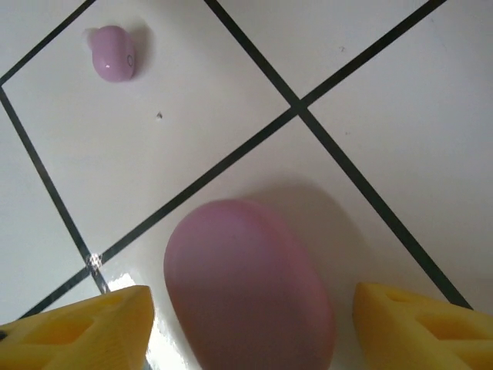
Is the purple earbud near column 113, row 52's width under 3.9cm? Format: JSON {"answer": true}
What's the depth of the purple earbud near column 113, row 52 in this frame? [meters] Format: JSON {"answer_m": 0.119}
